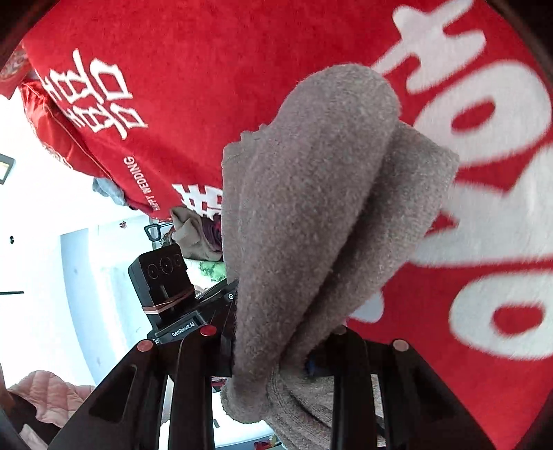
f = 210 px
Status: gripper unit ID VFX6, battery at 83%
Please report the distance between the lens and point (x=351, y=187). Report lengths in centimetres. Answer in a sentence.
It's 6.8 centimeters away.
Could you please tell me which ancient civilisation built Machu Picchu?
The Inca
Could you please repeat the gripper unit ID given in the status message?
The gripper unit ID is VFX6.
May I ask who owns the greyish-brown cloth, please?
I can't tell from the photo
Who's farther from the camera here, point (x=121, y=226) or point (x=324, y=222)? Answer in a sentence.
Point (x=121, y=226) lies farther out.
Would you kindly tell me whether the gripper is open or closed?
Closed on the grey fabric
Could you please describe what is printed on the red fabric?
The red fabric has large white characters and lettering printed on it.
